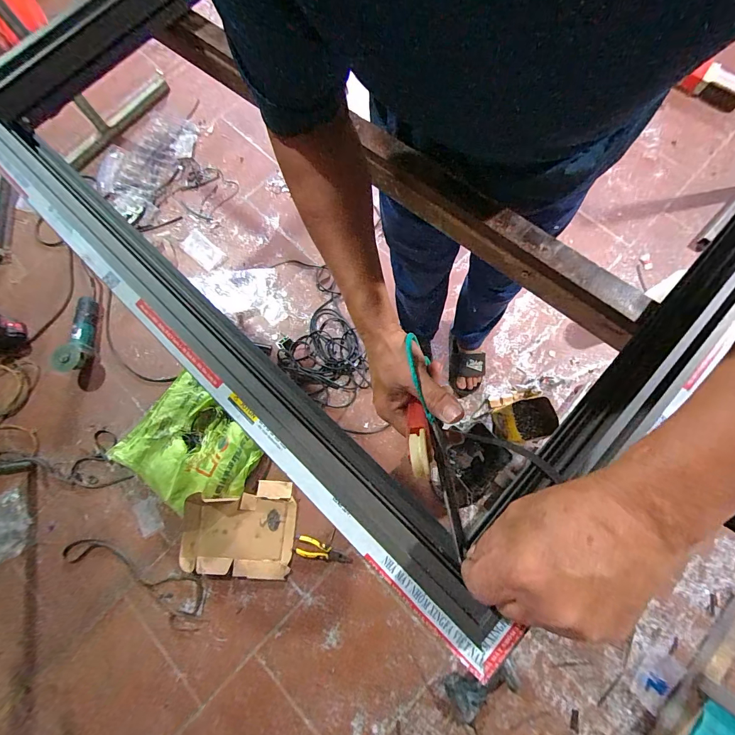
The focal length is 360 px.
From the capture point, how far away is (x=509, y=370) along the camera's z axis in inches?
47.29

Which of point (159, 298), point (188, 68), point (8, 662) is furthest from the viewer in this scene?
point (188, 68)

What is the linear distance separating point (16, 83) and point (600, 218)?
1.57 meters

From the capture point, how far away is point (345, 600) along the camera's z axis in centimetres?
106.4

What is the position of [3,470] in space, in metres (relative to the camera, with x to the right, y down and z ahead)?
(-1.153, 0.324, 1.140)

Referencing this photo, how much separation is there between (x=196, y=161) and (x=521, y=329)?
4.854 ft

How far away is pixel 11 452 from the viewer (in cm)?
118.1

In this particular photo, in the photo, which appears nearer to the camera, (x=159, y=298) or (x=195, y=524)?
(x=159, y=298)

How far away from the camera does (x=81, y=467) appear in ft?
3.86

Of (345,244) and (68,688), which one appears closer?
(345,244)

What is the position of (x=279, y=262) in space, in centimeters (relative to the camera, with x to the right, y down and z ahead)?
(-33.3, -39.8, 135.5)

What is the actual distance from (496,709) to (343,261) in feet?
4.15

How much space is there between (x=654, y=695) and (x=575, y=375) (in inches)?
34.48

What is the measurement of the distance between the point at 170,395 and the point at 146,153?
1132 mm

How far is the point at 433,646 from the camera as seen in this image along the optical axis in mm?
1011

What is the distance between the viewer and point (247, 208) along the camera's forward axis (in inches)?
56.64

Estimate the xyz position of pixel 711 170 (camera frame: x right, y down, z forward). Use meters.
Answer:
(1.260, -0.723, 1.316)

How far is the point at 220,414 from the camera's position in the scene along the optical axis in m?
1.16

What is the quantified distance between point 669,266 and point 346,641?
160.4 centimetres

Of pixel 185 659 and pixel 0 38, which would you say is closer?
pixel 185 659

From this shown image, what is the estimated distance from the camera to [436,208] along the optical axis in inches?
16.98

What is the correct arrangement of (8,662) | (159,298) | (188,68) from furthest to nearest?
(188,68) > (8,662) > (159,298)

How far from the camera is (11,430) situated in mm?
1217
